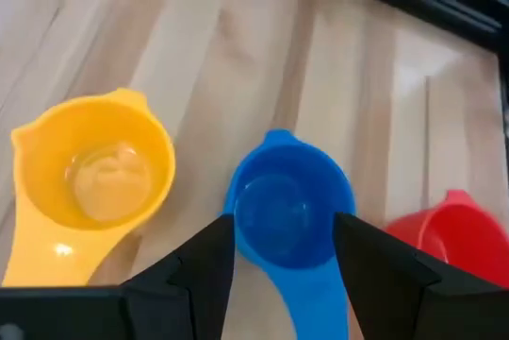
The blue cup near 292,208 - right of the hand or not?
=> Yes
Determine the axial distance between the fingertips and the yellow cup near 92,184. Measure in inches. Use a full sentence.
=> Looking down the gripper's axis, the fingertips are behind the yellow cup near 92,184 by 3.2 in.
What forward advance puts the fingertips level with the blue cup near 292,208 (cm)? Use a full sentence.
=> The forward offset of the blue cup near 292,208 from the gripper's fingertips along the gripper's axis is 10.5 cm.
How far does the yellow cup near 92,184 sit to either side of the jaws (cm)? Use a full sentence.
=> With respect to the gripper tips, the lateral displacement of the yellow cup near 92,184 is 11.3 cm to the left.
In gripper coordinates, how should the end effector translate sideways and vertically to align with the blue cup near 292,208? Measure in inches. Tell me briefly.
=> Shift 0.7 in to the right and 1.8 in down.
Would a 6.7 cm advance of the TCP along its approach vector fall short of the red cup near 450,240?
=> Yes
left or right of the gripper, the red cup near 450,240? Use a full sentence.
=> From the hand's current position, the red cup near 450,240 is to the right.
